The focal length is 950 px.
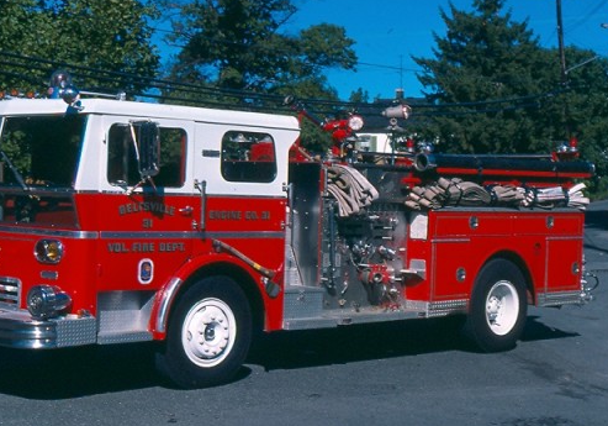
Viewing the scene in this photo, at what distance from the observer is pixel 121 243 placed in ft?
27.0

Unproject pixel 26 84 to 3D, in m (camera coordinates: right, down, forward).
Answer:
(-4.57, -2.11, 15.51)

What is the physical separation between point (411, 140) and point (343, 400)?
14.3 feet

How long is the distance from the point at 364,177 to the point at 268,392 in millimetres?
2767

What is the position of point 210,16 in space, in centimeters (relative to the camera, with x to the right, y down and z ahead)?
(-146, -305, 1473)

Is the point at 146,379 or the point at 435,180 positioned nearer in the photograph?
the point at 146,379

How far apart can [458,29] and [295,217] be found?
9.19 m

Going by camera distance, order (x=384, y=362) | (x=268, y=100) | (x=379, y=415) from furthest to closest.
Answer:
(x=268, y=100), (x=384, y=362), (x=379, y=415)

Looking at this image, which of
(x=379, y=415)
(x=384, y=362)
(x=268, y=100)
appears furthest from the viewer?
(x=268, y=100)

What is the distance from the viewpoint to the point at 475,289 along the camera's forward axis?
11305 mm

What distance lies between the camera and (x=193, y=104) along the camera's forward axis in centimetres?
1510

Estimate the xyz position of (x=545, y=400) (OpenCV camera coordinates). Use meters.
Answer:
(2.23, 1.73, 8.89)

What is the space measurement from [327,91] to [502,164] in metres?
5.39

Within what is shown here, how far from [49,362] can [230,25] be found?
7184 millimetres

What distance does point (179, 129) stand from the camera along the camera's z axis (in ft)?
28.9

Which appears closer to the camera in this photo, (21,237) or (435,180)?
(21,237)

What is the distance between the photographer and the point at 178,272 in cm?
860

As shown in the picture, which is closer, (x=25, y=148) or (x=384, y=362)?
(x=25, y=148)

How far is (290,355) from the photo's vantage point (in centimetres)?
1092

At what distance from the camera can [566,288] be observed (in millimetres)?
12427

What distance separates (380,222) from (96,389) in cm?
376

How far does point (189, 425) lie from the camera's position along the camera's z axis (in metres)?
7.49

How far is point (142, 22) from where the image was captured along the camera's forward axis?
1482 centimetres
